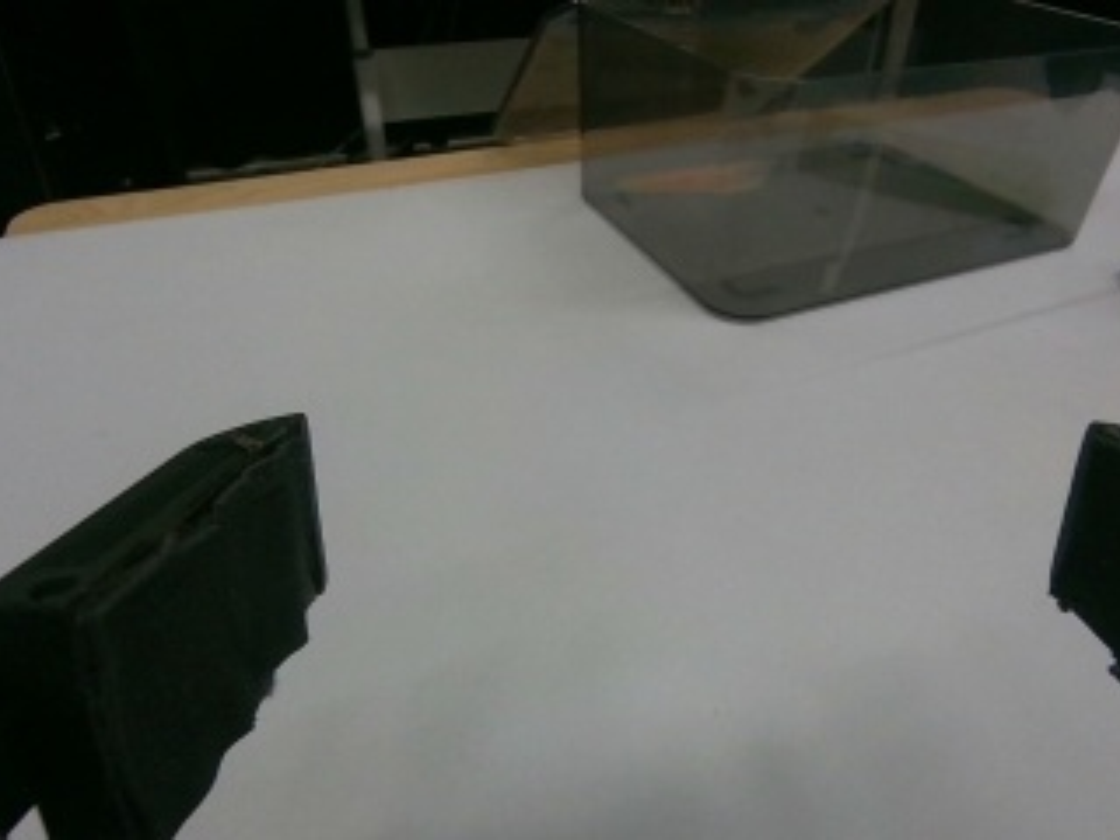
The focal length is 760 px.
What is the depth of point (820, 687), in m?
0.190
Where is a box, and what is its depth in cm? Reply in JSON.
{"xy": [845, 148], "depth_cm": 28.8}
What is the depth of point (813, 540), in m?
0.228
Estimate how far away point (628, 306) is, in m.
0.332
